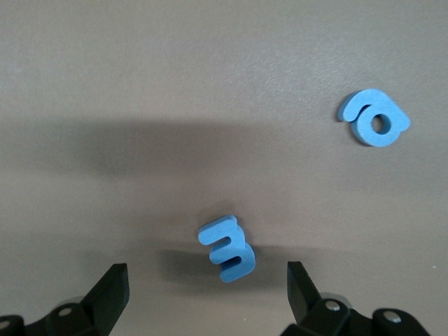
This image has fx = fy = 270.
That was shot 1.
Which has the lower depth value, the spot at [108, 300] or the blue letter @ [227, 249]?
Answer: the spot at [108, 300]
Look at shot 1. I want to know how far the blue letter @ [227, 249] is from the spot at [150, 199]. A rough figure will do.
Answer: 54 millimeters
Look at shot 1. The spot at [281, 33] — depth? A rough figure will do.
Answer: 142 millimeters
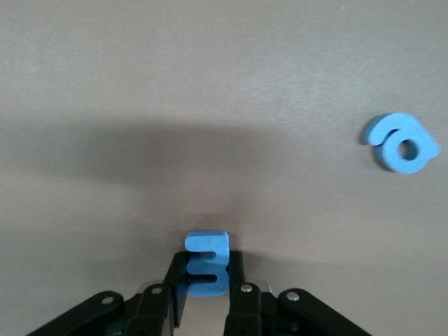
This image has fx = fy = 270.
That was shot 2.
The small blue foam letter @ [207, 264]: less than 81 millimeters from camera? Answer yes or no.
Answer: no
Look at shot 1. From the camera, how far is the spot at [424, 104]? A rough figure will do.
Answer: 148 millimeters
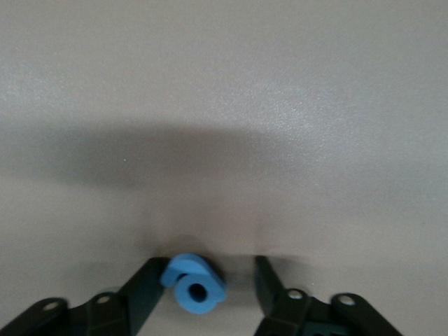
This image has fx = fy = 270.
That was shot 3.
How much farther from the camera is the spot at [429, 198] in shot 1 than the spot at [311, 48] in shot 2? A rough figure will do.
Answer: 22 millimeters
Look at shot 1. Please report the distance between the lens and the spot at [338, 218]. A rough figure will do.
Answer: 162 millimeters
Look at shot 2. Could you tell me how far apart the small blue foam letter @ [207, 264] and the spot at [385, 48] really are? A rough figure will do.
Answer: 142 millimeters
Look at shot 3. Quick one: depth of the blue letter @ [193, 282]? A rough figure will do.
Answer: 142 millimeters
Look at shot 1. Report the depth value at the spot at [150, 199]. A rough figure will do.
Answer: 161 millimeters
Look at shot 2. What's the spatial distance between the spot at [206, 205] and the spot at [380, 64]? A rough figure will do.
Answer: 117 millimeters
